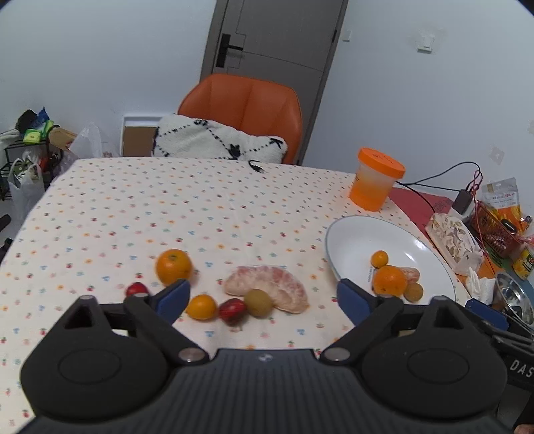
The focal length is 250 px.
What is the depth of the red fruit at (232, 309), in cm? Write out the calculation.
Physical span ≈ 2.5 cm
Opposite edges: (222, 320), (242, 300)
Apparent span = √((242 − 222)² + (320 − 300)²) = 28 px
Depth = focal length × physical span ÷ apparent span = 250 × 2.5 ÷ 28 = 22.3 cm
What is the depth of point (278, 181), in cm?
48.6
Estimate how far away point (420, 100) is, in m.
0.877
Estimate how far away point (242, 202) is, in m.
0.394
